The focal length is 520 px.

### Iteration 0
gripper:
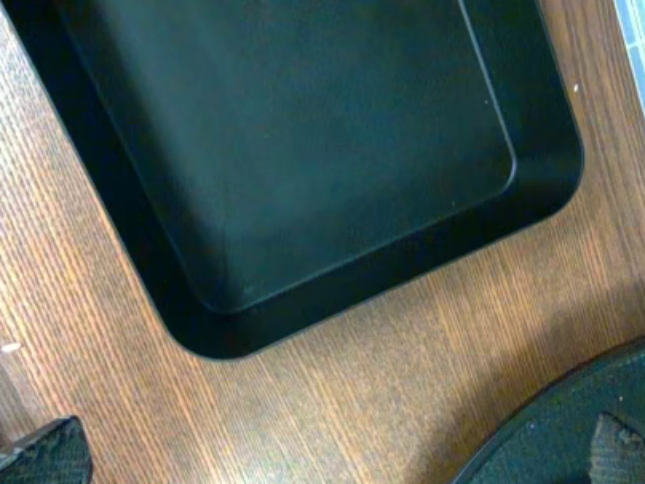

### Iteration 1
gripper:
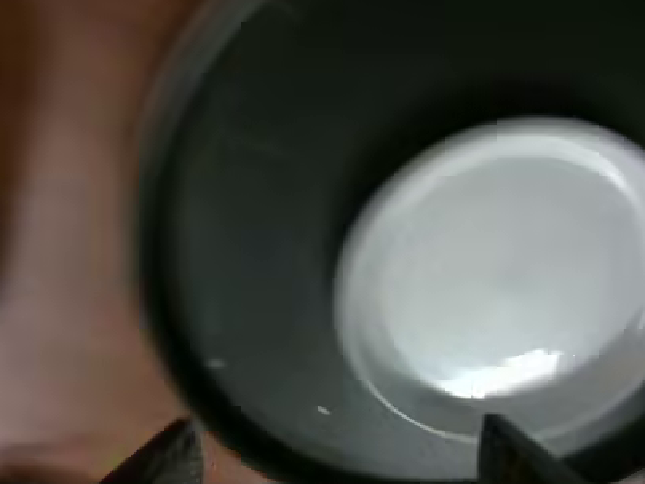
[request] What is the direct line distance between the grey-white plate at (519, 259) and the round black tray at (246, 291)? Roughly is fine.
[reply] 15 cm
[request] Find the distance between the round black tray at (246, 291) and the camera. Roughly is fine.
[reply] 29 cm
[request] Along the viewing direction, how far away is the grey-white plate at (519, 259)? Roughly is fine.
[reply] 27 cm
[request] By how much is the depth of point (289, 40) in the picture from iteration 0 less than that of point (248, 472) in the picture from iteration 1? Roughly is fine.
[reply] 11 cm
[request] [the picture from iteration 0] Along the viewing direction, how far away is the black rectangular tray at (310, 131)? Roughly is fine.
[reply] 24 cm
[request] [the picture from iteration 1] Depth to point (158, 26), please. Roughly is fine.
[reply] 24 cm
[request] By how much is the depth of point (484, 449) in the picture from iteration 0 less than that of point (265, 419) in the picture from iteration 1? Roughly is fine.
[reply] 6 cm
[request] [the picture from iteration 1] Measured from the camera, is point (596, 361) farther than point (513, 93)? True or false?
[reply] true
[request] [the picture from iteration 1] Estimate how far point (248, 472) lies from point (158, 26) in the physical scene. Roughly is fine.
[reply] 27 cm
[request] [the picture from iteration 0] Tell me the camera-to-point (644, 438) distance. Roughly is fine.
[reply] 8 cm
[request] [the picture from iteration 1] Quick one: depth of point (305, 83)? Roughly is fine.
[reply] 24 cm
